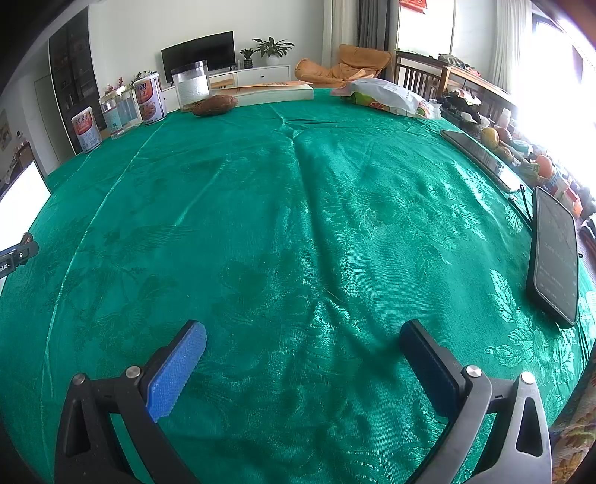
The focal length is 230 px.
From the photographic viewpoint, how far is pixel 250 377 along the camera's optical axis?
0.095 m

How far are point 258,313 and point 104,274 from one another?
0.133m

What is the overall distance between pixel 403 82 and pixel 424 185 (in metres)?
2.207

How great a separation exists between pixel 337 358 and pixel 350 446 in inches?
1.77

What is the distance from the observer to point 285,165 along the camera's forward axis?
8.11 inches

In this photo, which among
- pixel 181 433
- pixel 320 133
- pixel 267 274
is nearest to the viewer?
pixel 181 433

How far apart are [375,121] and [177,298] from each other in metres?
0.351

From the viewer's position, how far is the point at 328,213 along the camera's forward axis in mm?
162

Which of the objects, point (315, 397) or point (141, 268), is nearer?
point (315, 397)

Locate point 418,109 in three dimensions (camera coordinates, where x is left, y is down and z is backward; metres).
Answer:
(-0.210, -0.264, -0.309)

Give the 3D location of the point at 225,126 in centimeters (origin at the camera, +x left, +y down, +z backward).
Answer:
(11.2, -19.2, -28.8)

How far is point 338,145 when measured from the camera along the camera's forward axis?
0.235 m

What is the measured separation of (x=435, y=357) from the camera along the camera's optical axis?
0.238ft

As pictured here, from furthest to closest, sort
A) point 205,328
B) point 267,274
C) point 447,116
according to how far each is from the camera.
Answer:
point 447,116 > point 267,274 > point 205,328

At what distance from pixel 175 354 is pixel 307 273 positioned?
83 millimetres

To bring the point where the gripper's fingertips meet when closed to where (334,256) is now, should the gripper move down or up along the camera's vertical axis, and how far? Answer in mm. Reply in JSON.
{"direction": "up", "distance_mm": 36}

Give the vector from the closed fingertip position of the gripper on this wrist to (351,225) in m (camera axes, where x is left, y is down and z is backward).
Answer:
(-0.033, -0.057, -0.025)

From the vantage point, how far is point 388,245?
14.4 centimetres

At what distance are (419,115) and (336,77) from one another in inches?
74.14

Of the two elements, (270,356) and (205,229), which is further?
(205,229)

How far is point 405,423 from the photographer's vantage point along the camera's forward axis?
7.8 centimetres

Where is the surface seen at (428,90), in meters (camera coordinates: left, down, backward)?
(-1.030, -1.342, -1.277)

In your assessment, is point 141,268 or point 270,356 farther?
point 141,268

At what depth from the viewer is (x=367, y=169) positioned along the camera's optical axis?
0.202 meters

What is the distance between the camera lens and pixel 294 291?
124mm

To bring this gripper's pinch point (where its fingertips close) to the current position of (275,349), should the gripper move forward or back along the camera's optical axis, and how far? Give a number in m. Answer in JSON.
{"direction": "back", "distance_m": 0.025}

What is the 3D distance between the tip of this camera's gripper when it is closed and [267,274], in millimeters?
33
